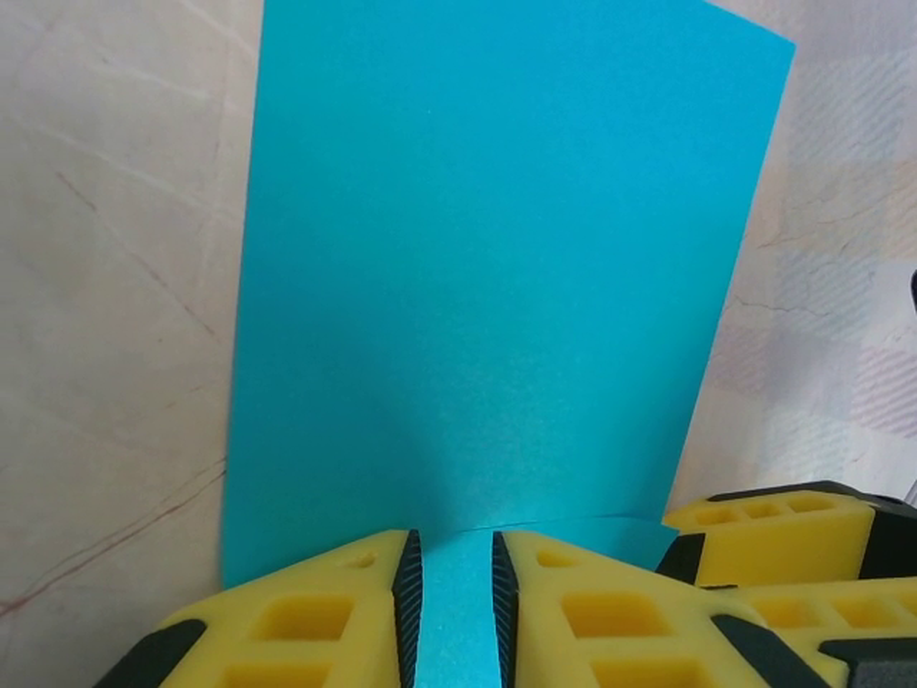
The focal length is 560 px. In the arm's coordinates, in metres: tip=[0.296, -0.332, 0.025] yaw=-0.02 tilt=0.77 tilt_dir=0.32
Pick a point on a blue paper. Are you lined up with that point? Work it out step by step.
Blue paper: pixel (502, 192)
Going straight down, the gripper lands at: (437, 547)
Error right in the image ≈ 0.013 m
Error up in the image ≈ 0.059 m
Image right, in the arm's axes = (cos(yaw), sin(yaw)) = (cos(-0.02), sin(-0.02)) = (1.000, -0.020)
Image up, in the arm's axes = (-sin(yaw), cos(yaw)) = (0.020, 1.000)
Move = error right × image right + error up × image up = 0.013 × (1.000, -0.020) + 0.059 × (0.020, 1.000) = (0.014, 0.059) m
Goal = tip + move = (0.296, -0.332) + (0.014, 0.059) = (0.310, -0.273) m
Distance to move = √(0.014² + 0.059²) = 0.061 m
Lined up (within 0.02 m)? 0.061 ≥ 0.02, so no
